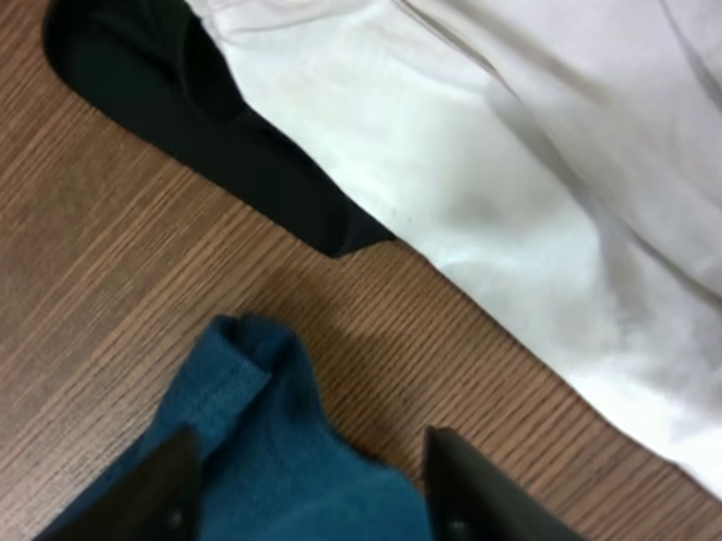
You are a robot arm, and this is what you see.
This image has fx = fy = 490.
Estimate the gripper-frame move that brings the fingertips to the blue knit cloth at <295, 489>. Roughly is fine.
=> Left by 9 millimetres, down by 55 millimetres and forward by 39 millimetres.
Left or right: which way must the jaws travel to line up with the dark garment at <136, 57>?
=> Left.
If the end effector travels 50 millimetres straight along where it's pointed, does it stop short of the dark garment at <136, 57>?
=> Yes.
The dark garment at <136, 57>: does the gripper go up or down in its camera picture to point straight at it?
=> Up.
